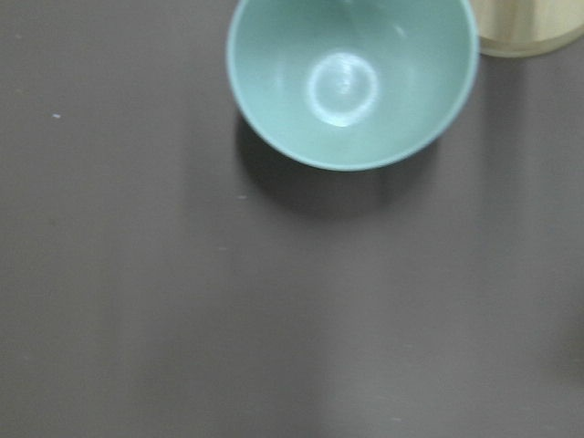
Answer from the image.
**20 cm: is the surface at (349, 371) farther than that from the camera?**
Yes.

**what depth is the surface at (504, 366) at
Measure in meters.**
0.27 m.

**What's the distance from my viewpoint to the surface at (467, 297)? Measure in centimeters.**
27 cm.

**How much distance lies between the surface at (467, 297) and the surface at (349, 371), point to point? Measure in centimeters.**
9 cm.

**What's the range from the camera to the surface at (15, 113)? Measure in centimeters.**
30 cm.

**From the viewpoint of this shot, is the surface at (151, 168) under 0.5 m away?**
Yes.

